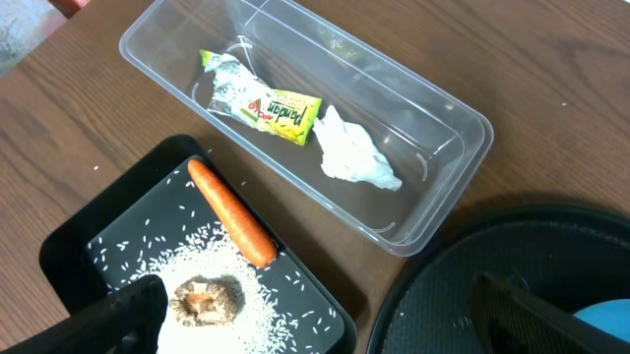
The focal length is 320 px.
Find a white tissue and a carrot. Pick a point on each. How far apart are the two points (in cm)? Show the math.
White tissue: at (355, 162), depth: about 31.8 cm
Carrot: at (250, 237), depth: about 31.2 cm
Difference in the image plane: about 12.7 cm
Depth difference = 31.8 - 31.2 = 0.6 cm
Straight-line distance = sqrt(difference in the image plane^2 + depth difference^2) = sqrt(12.7^2 + 0.6^2) = 12.7 cm
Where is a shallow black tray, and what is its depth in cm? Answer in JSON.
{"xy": [73, 274], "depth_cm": 32.5}
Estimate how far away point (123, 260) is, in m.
0.339
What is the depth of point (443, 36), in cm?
38.6
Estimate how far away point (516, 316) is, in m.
0.073
